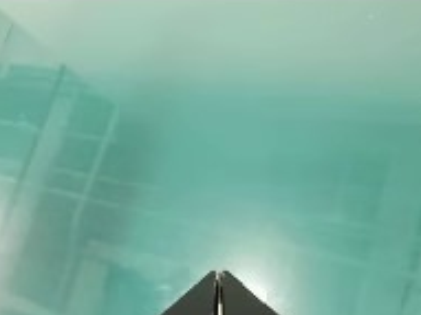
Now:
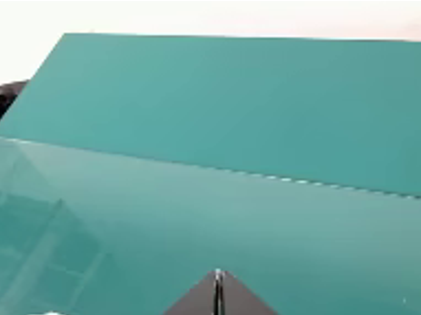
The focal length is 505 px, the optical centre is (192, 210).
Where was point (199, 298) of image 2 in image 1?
on the gripper
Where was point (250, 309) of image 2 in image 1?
on the gripper
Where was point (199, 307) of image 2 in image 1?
on the gripper
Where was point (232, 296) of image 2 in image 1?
on the gripper
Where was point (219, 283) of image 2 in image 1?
on the gripper
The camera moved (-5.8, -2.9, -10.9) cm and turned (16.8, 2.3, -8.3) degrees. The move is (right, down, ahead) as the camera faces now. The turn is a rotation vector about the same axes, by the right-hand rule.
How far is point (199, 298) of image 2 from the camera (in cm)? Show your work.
Same point in image 1: it moves with the camera, so can't triangulate
Estimated depth ≈ 14.3 cm
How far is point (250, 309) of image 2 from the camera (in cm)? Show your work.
Same point in image 1: it moves with the camera, so can't triangulate
Estimated depth ≈ 13.6 cm
